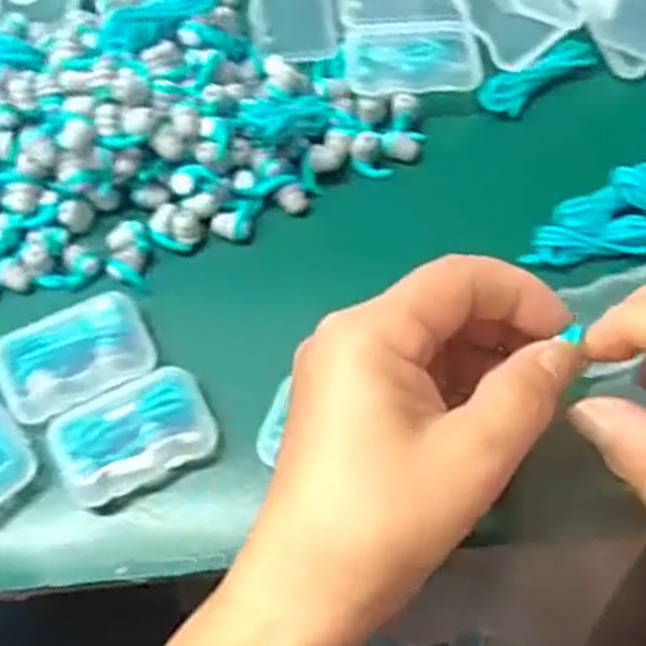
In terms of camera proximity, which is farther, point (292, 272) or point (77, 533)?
point (292, 272)

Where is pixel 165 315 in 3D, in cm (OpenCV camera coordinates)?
(-6.2, -0.3, 37.2)

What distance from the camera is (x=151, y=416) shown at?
33.6 centimetres

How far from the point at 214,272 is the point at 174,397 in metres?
0.065

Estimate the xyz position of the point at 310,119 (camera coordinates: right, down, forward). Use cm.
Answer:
(-0.4, -8.2, 38.1)

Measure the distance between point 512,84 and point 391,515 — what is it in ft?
0.734

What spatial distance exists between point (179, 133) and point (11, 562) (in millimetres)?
168

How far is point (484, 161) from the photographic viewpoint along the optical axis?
1.313ft

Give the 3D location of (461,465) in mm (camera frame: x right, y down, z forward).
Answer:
(35, 36, 229)

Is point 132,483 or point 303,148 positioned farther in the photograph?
point 303,148

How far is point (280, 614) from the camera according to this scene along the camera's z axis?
23.0 cm

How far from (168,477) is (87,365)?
0.169 ft

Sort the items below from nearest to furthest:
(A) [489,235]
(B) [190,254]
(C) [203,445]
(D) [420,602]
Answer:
(C) [203,445] < (B) [190,254] < (A) [489,235] < (D) [420,602]

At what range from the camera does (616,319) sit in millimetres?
257

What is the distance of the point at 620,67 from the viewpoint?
0.390 meters

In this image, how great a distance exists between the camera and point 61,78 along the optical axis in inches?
14.55

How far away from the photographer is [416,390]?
24.1 centimetres

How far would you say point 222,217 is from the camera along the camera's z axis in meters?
0.372

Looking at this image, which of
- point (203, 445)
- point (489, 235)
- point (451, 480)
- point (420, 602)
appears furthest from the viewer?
point (420, 602)

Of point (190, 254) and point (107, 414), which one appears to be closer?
point (107, 414)

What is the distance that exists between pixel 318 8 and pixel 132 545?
24.5 centimetres

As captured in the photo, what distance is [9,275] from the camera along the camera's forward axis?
0.366 metres

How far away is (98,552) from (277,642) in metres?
0.115
